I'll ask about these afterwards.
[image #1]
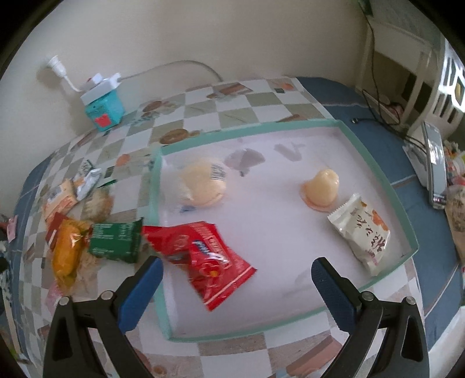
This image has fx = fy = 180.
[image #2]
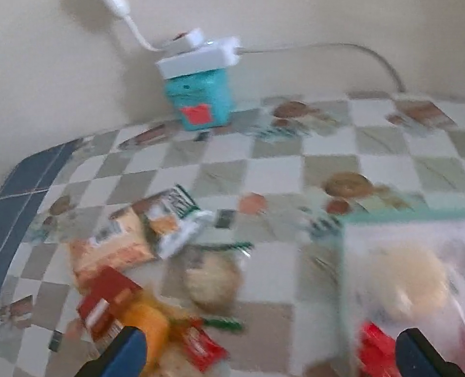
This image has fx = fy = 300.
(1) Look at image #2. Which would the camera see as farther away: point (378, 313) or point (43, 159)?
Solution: point (43, 159)
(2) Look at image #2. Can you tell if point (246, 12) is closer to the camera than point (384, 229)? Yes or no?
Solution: no
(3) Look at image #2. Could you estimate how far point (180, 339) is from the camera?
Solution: 225 mm
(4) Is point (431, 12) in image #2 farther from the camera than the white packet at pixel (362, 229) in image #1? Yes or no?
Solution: yes
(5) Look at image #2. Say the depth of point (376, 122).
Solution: 365 mm
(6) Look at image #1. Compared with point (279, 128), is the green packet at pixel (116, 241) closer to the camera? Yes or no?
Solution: yes
